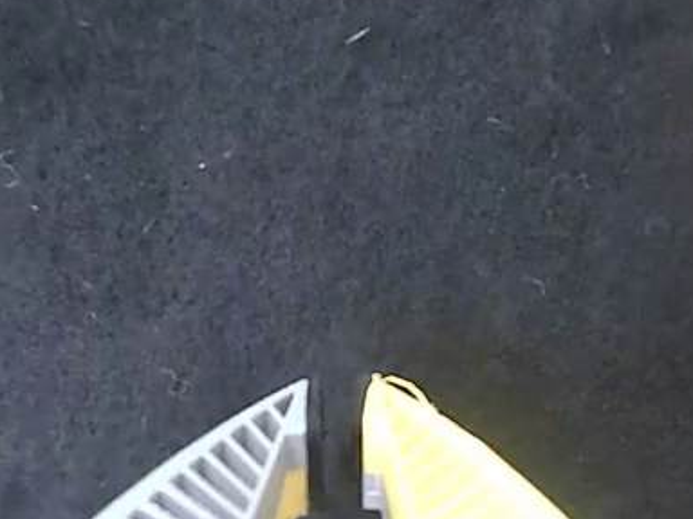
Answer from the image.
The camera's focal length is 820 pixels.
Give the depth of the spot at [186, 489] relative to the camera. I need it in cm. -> About 10.3 centimetres.
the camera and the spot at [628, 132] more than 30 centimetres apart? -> No.
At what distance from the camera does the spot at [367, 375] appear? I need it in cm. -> About 13.6 centimetres.
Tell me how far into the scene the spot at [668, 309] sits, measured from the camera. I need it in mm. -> About 135 millimetres.
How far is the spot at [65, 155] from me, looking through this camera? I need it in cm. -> About 14.0 centimetres.
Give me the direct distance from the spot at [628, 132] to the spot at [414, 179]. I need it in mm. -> About 36 millimetres.
